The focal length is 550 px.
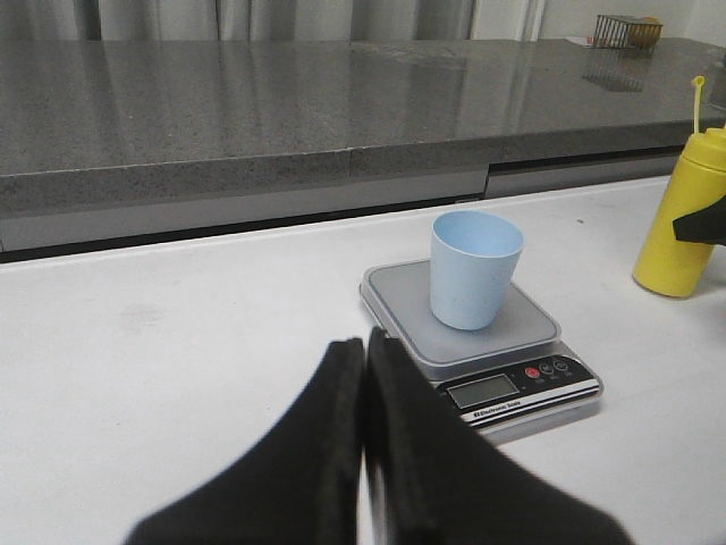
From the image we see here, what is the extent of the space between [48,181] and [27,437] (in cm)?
25.4

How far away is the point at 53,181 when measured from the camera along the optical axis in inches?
21.28

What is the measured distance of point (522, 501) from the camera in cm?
6.4

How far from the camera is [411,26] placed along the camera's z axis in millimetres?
1278

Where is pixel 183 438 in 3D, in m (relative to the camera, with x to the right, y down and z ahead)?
(-0.130, 0.137, 0.403)

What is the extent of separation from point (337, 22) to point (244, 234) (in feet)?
2.400

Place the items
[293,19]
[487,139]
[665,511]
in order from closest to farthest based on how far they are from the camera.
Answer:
[665,511]
[487,139]
[293,19]

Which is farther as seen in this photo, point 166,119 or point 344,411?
point 166,119

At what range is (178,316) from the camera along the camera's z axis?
51.9 centimetres

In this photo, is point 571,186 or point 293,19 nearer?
point 571,186

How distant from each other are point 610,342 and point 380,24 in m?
0.964

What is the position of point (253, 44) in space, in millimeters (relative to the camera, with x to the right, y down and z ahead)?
(-217, -397, 1097)

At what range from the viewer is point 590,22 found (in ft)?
4.659

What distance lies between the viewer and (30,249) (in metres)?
0.573

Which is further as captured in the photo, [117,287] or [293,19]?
[293,19]

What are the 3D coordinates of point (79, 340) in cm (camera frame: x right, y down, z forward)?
(-24.4, 8.0, 48.2)

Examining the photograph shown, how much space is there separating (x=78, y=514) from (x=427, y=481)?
0.362 m

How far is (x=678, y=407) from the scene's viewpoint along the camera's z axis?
1.526 feet

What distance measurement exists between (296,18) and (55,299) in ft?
2.871

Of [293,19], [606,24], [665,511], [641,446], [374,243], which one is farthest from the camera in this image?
[606,24]

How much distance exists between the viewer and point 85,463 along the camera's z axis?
379 millimetres

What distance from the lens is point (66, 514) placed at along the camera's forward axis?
1.138 ft

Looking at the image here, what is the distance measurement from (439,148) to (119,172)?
368 millimetres
